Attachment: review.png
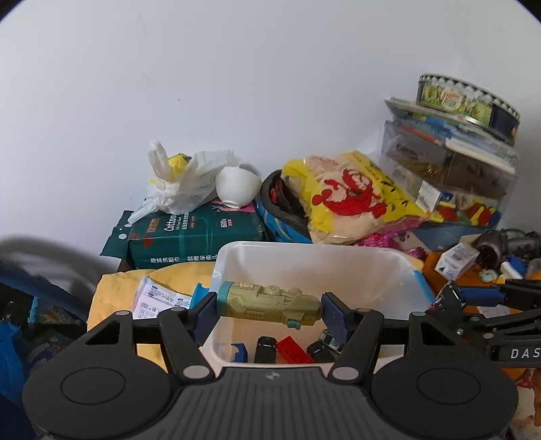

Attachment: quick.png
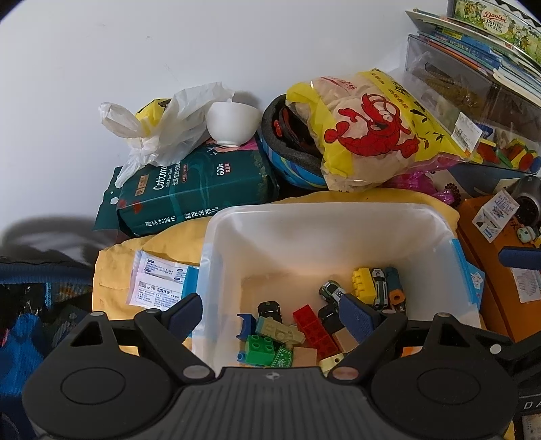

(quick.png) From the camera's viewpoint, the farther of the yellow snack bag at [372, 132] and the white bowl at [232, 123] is the white bowl.
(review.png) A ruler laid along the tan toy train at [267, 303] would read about 2in.
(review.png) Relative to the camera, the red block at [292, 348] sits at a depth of 14in.
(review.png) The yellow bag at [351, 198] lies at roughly 16in from the camera.
